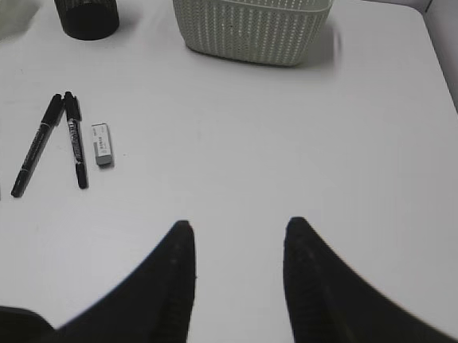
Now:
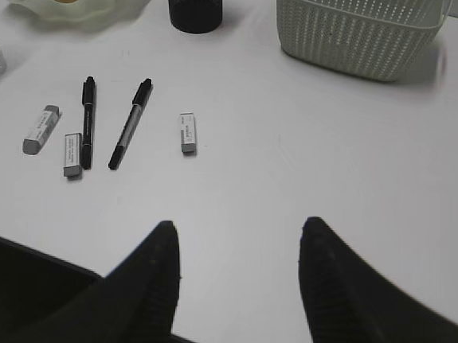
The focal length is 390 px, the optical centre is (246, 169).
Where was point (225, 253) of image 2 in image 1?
hidden
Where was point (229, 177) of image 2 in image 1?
[154, 183]
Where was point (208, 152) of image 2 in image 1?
[126, 161]
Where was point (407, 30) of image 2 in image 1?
[301, 15]
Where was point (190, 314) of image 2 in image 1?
hidden
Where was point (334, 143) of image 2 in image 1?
[252, 132]
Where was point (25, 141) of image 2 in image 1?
out of view
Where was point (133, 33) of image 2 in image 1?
[23, 48]
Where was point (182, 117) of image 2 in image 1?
[94, 128]
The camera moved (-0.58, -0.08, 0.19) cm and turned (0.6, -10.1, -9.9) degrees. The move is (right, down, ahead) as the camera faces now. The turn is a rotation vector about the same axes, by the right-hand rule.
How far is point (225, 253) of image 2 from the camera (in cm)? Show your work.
Same point in image 1: hidden, so can't triangulate
Depth by eye ≈ 34.8 cm
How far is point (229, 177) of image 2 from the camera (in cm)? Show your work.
Same point in image 1: (154, 183)
Lens distortion: small
Corrected for the turn = (154, 183) rotated by (-0.6, 10.1, 9.9) degrees = (223, 177)
Parallax in x = 223 − 229 = -6 px, too small to triangulate
Depth by eye ≈ 39.7 cm
